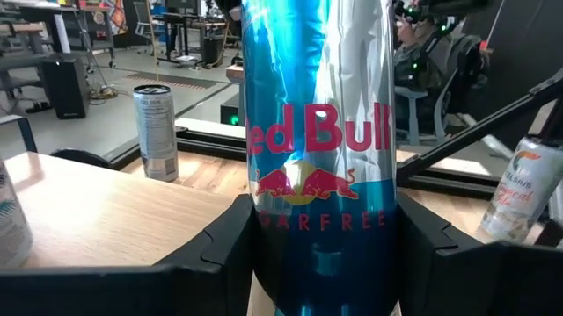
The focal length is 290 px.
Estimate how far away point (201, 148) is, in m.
0.603
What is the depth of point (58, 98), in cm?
286.7
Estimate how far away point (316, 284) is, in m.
0.076
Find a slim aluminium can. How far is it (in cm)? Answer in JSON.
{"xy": [16, 237], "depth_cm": 13.6}
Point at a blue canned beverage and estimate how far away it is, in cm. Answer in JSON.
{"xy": [318, 43], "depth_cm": 7.6}
